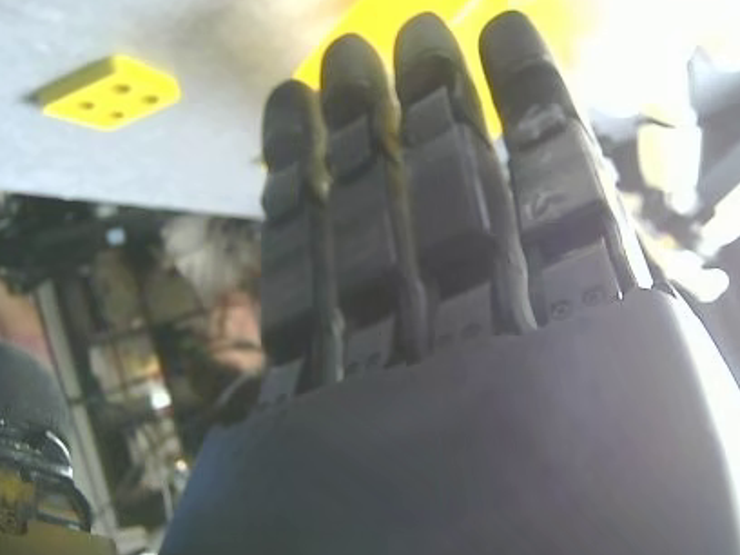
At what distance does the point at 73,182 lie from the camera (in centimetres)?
34.2

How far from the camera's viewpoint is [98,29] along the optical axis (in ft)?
0.690

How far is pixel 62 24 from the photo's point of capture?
0.658 feet

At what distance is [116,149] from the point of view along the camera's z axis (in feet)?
1.049

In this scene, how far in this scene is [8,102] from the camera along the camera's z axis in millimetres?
239

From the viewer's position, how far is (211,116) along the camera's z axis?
0.315 m

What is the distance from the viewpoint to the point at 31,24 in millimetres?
196

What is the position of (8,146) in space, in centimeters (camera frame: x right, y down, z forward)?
(-16.8, -6.1, 27.4)

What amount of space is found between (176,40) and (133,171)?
0.467 ft

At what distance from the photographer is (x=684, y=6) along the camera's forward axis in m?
0.215

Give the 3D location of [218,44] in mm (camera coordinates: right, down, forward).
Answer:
(-63, -96, 246)

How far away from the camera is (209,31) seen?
0.768ft

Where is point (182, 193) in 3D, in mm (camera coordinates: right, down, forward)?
(-136, -61, 430)
